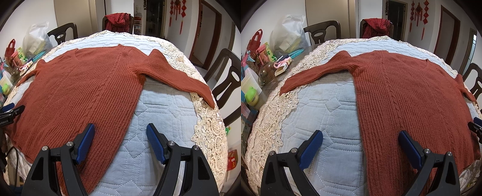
**Is distance camera to the bare blue quilted cover near (325, 108) smaller than 200 mm?**
yep

**Is distance camera to the rust-red knit sweater near (399, 98) smaller than 110 mm?**
nope

**Is distance camera to the spot at (325, 88) smaller than 300 mm?**
yep

